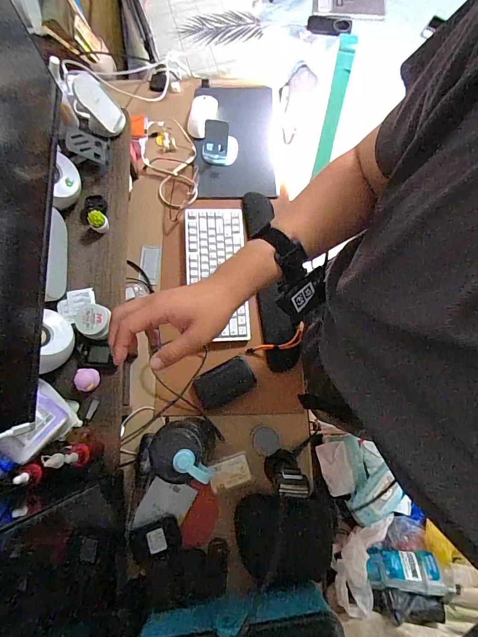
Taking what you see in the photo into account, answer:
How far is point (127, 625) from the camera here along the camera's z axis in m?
0.538

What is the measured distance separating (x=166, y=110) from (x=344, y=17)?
0.816 m

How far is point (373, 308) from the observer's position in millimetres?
351

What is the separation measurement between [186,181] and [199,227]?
153 mm

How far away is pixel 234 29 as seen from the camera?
3.401 ft

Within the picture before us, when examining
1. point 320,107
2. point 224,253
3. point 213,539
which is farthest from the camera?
point 320,107

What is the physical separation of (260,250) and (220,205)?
0.476 meters

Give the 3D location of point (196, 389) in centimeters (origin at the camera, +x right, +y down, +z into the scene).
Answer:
(-8.8, 14.9, 72.9)

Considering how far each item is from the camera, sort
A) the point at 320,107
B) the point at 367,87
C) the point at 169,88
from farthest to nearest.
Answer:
the point at 367,87 → the point at 320,107 → the point at 169,88

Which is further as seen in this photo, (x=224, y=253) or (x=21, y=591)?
(x=224, y=253)

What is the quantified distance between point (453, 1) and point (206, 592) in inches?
72.77

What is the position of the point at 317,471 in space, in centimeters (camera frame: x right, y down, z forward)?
(19.6, 38.6, 87.4)

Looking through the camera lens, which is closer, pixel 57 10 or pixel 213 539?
pixel 213 539

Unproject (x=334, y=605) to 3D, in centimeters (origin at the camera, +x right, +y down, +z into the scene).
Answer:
(21.3, 64.1, 77.6)

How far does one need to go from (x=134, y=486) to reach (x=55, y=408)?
8.43 inches

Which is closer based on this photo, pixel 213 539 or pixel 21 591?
pixel 21 591

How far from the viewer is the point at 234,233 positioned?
31.27 inches

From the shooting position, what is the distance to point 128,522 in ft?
2.105

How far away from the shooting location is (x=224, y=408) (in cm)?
72.3

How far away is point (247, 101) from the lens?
0.940 meters

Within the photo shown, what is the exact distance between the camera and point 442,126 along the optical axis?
257 millimetres

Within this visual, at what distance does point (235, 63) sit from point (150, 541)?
4.030ft

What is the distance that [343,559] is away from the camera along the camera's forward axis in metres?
0.777
